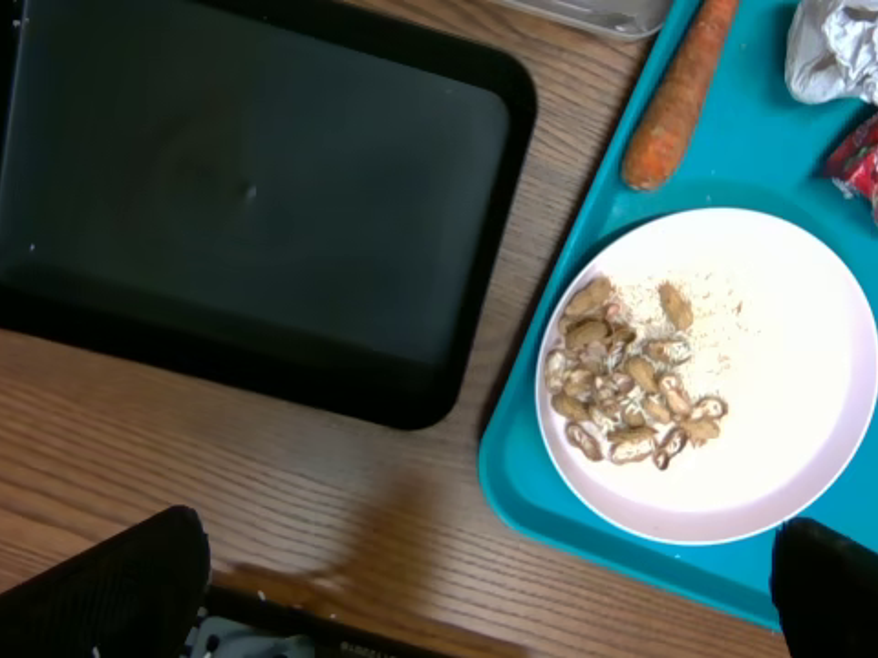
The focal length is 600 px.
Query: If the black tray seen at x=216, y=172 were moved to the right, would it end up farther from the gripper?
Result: No
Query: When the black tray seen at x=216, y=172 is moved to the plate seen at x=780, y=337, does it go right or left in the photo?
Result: Right
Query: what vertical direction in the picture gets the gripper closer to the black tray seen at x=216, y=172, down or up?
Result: Up
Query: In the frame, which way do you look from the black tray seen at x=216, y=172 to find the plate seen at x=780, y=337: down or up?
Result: Down
